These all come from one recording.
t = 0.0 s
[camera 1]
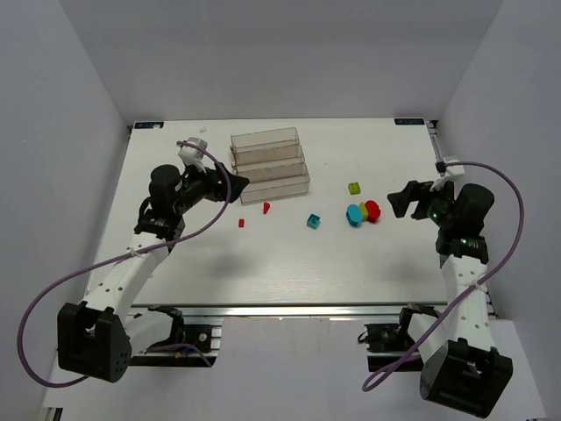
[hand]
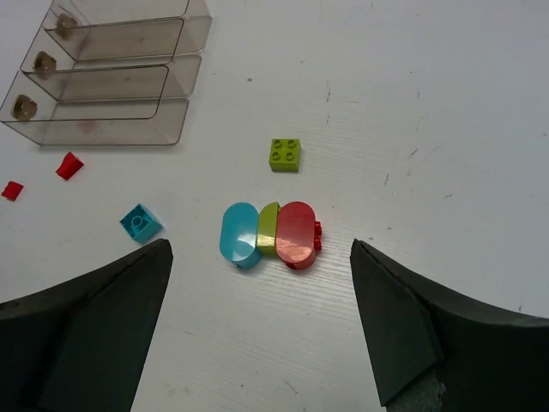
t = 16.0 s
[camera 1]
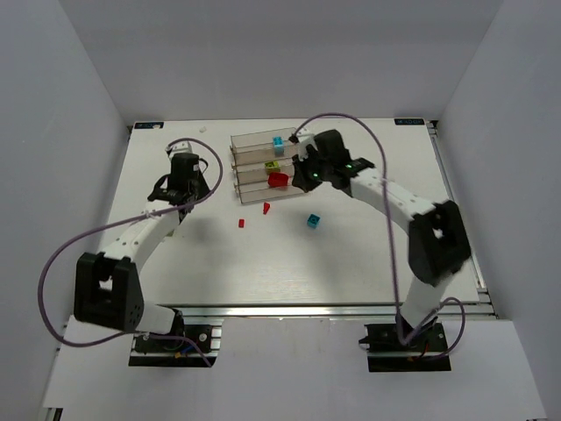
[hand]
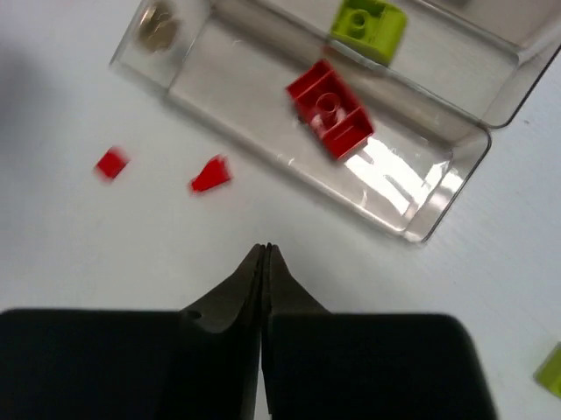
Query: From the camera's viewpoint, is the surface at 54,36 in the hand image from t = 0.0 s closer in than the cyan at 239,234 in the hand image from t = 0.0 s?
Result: No
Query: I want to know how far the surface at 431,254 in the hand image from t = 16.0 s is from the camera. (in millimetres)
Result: 254
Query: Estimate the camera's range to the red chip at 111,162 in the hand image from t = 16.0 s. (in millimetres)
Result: 290
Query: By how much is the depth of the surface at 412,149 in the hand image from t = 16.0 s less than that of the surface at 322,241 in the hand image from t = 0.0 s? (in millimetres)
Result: 98
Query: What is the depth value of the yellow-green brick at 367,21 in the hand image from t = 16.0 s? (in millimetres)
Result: 233
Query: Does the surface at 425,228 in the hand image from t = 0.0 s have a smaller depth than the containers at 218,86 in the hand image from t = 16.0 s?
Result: No
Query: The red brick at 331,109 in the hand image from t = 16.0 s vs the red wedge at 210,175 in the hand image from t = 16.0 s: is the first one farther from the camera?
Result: No
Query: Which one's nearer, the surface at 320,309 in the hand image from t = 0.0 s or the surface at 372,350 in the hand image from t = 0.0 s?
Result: surface at 372,350 in the hand image from t = 0.0 s
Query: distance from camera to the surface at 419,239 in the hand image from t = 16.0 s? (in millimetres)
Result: 255
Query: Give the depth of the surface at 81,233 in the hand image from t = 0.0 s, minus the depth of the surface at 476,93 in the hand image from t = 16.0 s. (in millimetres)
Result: 171
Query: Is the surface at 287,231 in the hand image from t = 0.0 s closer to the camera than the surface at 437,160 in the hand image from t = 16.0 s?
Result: No
